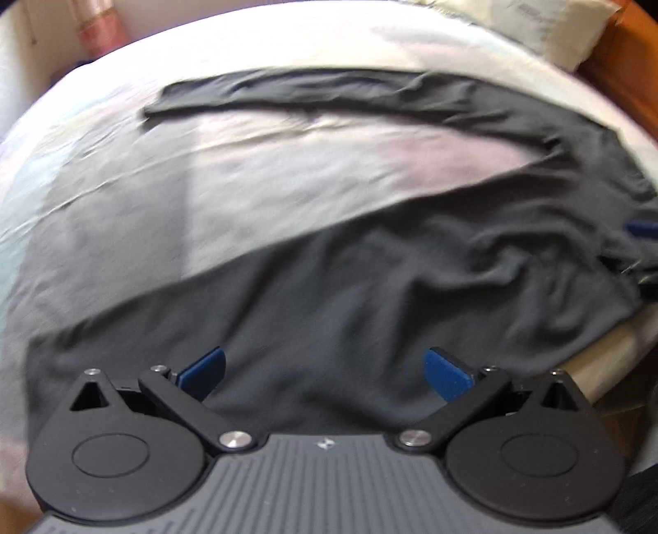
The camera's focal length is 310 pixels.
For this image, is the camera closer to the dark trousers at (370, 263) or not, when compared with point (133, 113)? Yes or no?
Yes
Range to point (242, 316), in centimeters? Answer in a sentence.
Point (242, 316) lies at roughly 18.1cm from the camera.
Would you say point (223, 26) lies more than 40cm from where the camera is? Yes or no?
Yes
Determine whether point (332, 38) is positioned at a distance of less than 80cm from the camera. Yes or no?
Yes
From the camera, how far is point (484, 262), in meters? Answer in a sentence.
Point (484, 262) appears at a camera distance of 0.194m.
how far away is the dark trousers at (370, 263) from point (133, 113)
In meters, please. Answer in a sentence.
The vector from point (133, 113) to the dark trousers at (370, 263) has a length of 0.427m.
